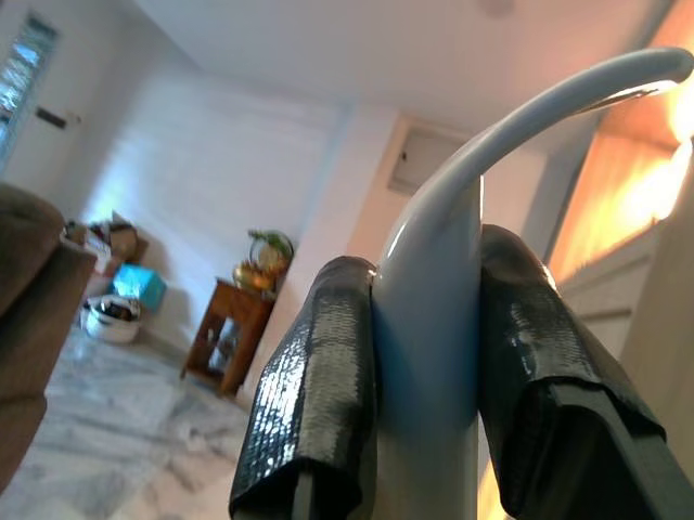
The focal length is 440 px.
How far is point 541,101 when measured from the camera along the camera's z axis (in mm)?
70

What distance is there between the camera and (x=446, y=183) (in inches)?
2.85

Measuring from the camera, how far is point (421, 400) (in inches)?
2.99

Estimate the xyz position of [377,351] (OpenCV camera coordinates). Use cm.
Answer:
(0.5, 1.7, 7.6)

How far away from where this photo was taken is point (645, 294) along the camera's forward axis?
0.777 metres

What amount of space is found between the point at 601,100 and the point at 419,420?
0.060 meters

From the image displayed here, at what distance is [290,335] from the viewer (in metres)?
0.068

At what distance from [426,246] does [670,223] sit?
946mm

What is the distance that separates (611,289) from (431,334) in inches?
38.96

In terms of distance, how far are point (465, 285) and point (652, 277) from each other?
2.880 feet

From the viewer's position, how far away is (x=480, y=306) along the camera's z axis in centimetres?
7.4

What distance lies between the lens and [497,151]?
0.073 m

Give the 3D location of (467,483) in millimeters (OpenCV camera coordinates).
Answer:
(23, 44, 84)

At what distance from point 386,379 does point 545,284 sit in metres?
0.031

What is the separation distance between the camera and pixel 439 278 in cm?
7.2

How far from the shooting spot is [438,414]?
0.251ft

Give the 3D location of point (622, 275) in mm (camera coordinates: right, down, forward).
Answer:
(555, 47, 887)
